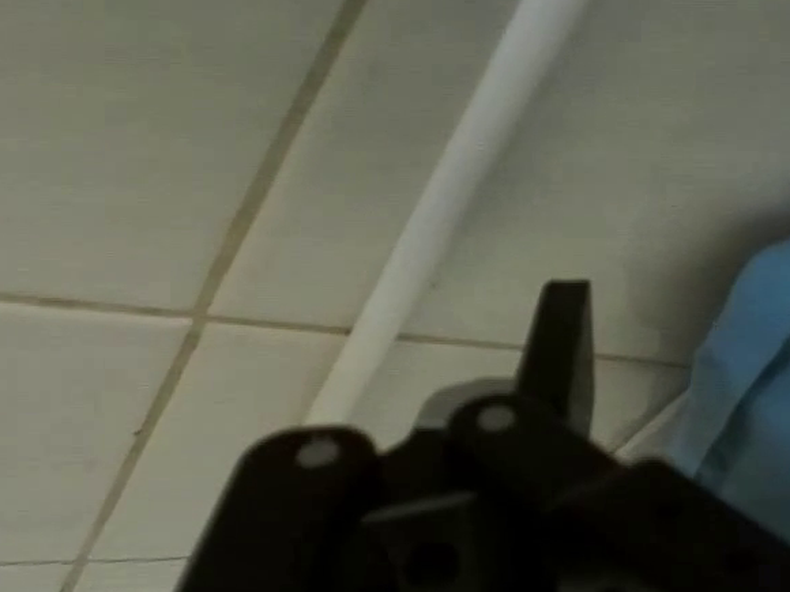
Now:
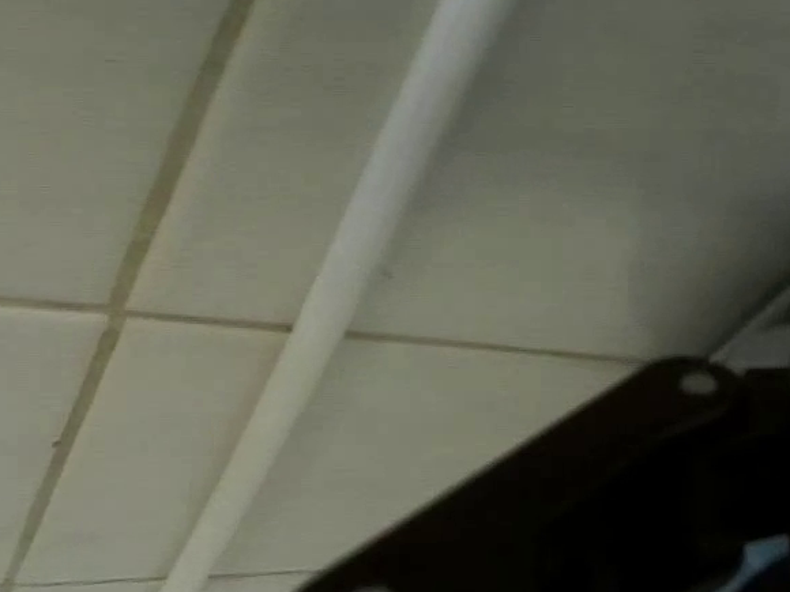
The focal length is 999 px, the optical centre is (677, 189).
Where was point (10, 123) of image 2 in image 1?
[124, 161]
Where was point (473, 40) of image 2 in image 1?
[519, 89]
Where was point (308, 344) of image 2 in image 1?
[364, 347]
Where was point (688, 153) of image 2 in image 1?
[702, 178]
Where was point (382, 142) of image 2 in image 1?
[436, 173]
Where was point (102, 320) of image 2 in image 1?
[186, 324]
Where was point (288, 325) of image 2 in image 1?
[347, 329]
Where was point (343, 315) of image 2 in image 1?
[396, 320]
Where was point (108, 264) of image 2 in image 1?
[195, 277]
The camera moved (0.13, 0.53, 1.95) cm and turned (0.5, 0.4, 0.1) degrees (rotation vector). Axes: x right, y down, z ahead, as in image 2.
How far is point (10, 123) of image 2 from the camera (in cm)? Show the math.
In image 1: (124, 161)
Lens distortion: small
Corrected for the turn = (124, 161) rotated by (-0.5, -0.4, -0.1) degrees = (115, 171)
Disparity in x = 115 - 10 = 105 px
Pixels from centre = 115 - 677 = -562 px
Depth = (focal length · move right - pixels from centre · move ahead) / disparity = (999 · 0.13 - (-562) · 1.95) / 105 = (129.87 - (-1095.9)) / 105 = 1225.77 / 105 = 11.7 cm
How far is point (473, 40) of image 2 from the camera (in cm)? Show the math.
In image 1: (519, 89)
Lens distortion: small
Corrected for the turn = (519, 89) rotated by (-0.5, -0.4, -0.1) degrees = (512, 98)
Disparity in y = 98 - 40 = 58 px
Pixels from centre = 98 - 189 = -91 px
Depth = (focal length · move down - pixels from centre · move ahead) / disparity = (999 · 0.53 - (-91) · 1.95) / 58 = (529.47 - (-177.45)) / 58 = 706.92 / 58 = 12.2 cm
